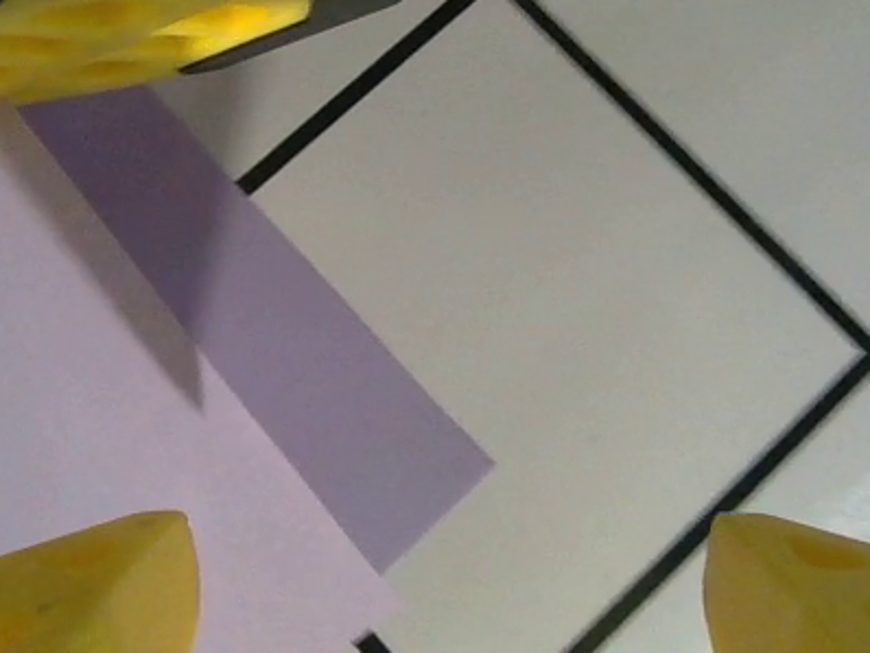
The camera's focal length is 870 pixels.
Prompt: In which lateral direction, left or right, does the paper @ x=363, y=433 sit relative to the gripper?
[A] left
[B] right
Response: [A] left

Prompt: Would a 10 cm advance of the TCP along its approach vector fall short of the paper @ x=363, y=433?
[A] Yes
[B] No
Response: [B] No

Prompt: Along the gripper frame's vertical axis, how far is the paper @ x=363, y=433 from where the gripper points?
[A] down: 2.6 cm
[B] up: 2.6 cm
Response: [A] down: 2.6 cm

